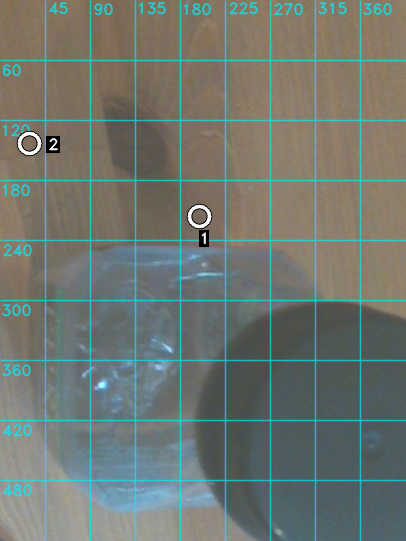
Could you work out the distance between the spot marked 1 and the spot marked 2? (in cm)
6.5 cm.

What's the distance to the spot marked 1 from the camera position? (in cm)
31.1 cm.

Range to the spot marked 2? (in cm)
29.6 cm.

